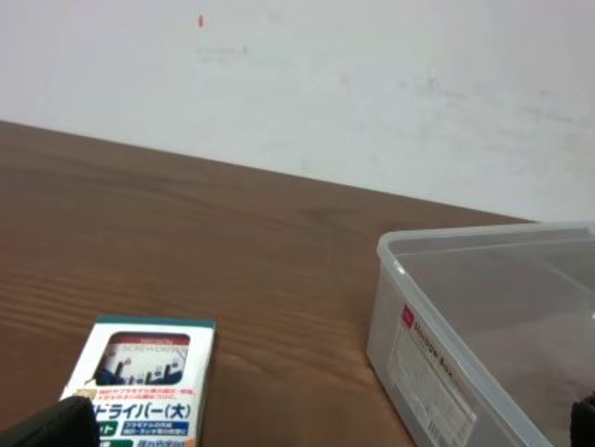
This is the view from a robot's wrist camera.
(1) How far should the hand move laterally to line up with the box seen at column 140, row 369?
Solution: Left 0.127 metres.
(2) The container seen at column 536, row 316 is on the left or the right of the end effector?
Solution: Right.
(3) Where along the depth axis is the container seen at column 536, row 316, counting from the camera?
Solution: Roughly 0.427 metres.
(4) Estimate the distance from the camera to the box seen at column 140, row 369.
Solution: Roughly 0.278 metres.
